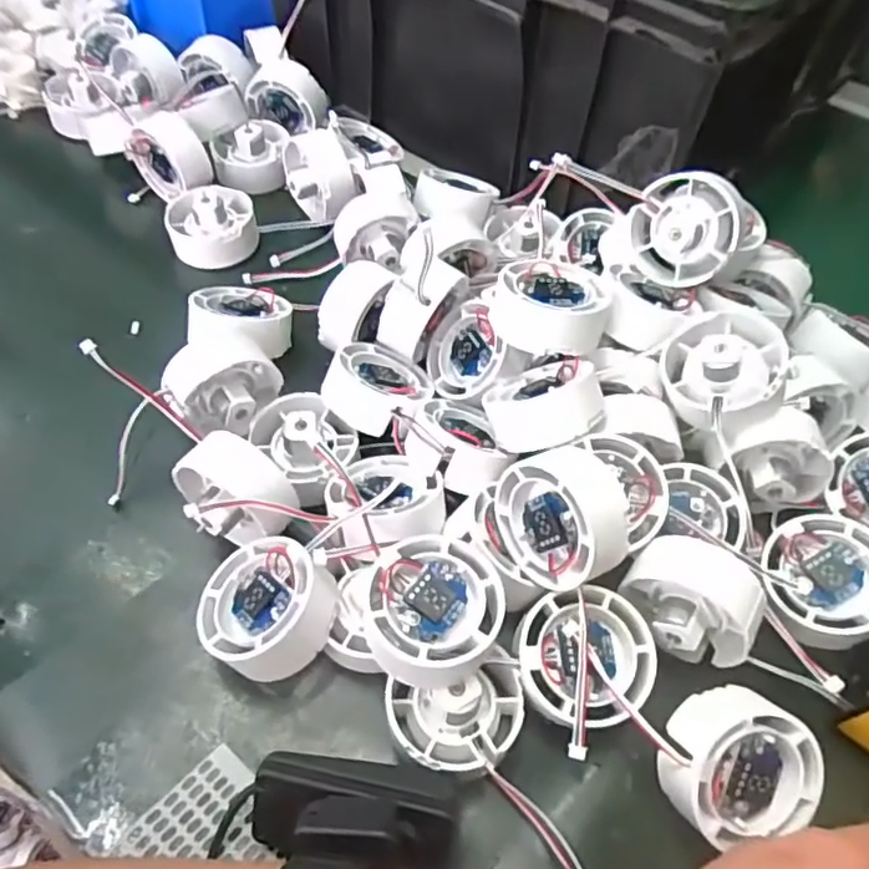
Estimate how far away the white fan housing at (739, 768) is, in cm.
26.4
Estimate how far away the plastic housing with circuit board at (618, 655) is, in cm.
28.4
